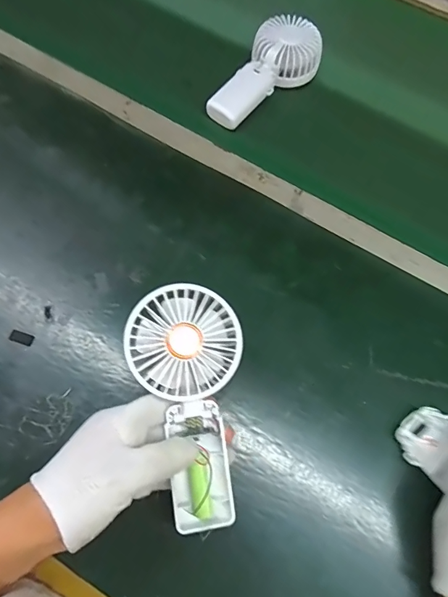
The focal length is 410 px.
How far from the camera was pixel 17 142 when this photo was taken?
18.33 inches

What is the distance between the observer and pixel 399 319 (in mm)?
405

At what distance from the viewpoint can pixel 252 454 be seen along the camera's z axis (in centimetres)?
36.2

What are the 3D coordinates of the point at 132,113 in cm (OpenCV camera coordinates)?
(-11.2, -22.5, 49.9)

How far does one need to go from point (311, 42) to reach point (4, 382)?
0.52 m

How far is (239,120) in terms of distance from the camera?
1.634ft

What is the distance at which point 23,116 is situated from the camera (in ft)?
1.57

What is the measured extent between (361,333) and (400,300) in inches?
2.08

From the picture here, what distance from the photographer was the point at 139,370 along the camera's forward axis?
304 millimetres

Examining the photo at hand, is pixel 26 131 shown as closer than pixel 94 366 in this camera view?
No

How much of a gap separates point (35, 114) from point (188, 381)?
0.38m

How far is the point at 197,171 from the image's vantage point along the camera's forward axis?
46.6 centimetres

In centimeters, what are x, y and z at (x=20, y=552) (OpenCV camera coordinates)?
(-13.2, 16.5, 26.6)

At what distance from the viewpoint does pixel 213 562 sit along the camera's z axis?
335 mm

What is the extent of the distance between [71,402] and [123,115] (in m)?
0.34

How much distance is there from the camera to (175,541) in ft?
1.11

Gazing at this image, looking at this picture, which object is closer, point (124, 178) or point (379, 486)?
point (379, 486)

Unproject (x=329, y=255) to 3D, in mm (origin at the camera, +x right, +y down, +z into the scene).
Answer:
(111, -46, 429)

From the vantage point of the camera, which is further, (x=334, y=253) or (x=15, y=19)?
(x=15, y=19)

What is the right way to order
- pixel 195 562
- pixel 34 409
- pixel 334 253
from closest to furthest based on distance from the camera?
pixel 195 562
pixel 34 409
pixel 334 253

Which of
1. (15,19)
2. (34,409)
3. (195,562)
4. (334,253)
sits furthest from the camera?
(15,19)

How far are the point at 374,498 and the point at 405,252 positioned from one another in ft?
0.82

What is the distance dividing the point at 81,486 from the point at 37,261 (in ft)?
0.80
